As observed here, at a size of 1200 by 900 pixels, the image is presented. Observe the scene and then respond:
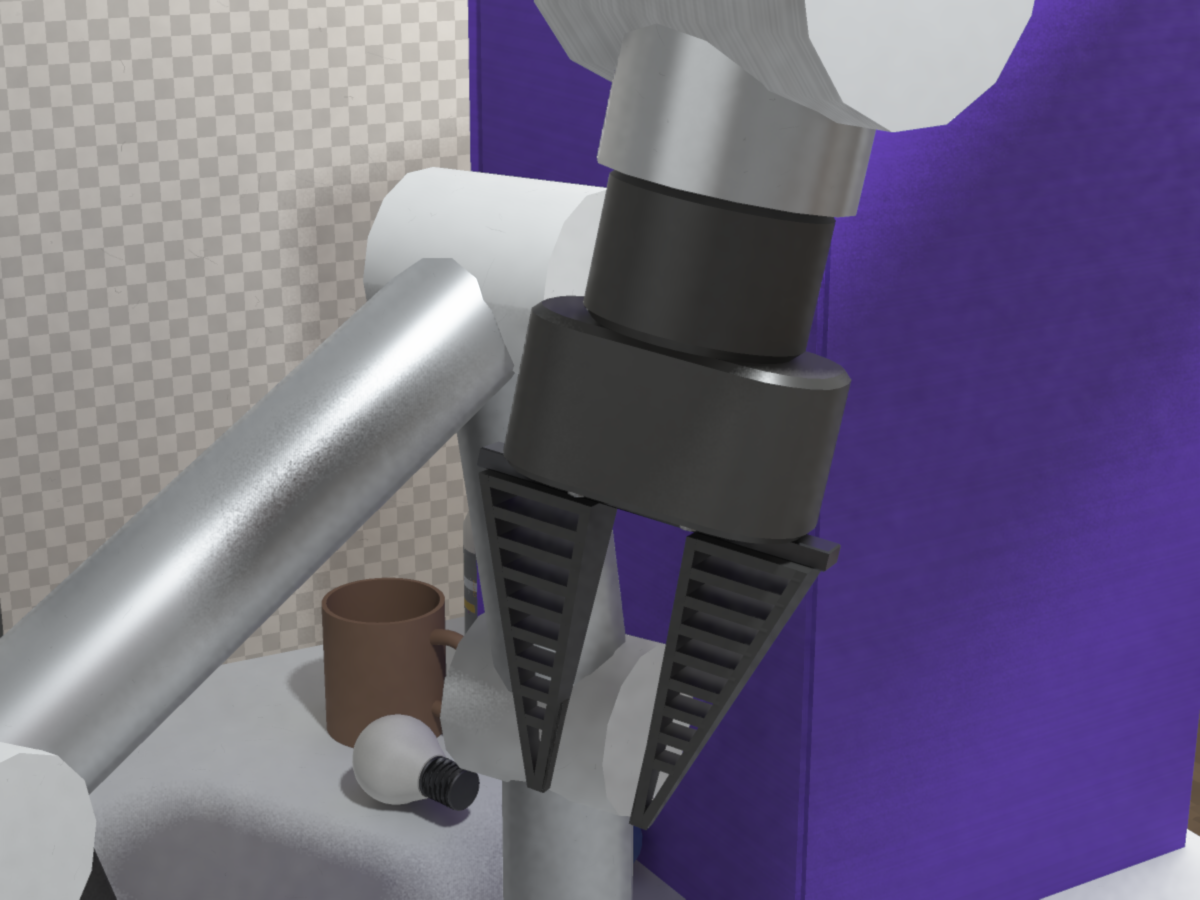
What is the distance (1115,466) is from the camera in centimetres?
105.3

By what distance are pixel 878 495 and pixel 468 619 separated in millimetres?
479

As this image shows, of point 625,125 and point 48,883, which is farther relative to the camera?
point 48,883

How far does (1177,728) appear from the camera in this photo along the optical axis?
113.8 centimetres

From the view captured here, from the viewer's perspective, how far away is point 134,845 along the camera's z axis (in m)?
1.168

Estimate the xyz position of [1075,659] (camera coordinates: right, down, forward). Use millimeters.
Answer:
(249, 110, 1077)

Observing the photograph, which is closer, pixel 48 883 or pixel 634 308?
pixel 634 308

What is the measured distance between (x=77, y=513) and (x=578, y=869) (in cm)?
83.6

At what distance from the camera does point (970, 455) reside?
0.997 m

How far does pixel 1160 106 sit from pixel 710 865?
451 millimetres

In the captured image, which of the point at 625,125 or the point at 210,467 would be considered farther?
the point at 210,467

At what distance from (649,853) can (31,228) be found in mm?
712

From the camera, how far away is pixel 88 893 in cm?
109.8

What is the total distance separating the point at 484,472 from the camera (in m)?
0.595

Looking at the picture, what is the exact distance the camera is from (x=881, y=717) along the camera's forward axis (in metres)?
1.013

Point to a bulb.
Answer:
[409, 765]

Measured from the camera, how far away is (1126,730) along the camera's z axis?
1.115 m

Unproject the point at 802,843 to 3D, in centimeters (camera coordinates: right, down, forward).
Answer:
(10.0, 19.4, 101.3)
